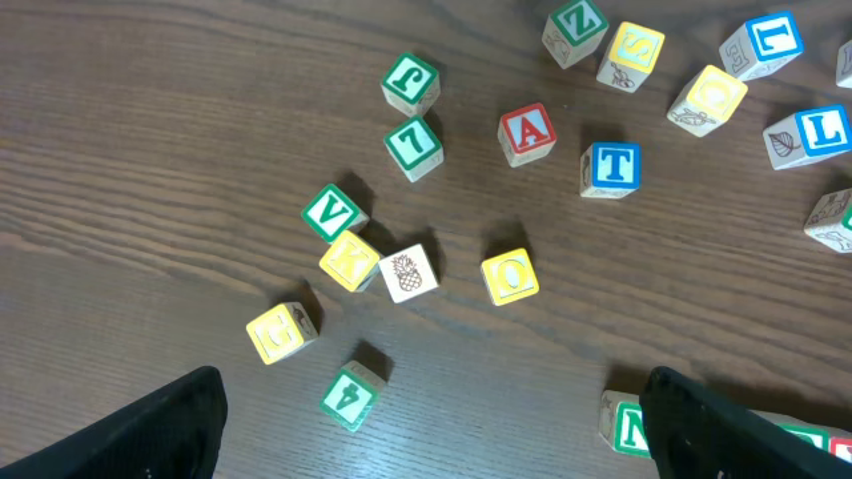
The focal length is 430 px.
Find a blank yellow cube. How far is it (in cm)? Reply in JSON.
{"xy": [282, 331], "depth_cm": 28.0}
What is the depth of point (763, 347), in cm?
28.6
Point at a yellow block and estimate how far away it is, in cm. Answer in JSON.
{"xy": [637, 40], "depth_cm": 28.6}
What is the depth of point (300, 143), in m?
0.33
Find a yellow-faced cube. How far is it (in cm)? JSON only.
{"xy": [507, 270], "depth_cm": 27.5}
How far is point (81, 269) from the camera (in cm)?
32.9
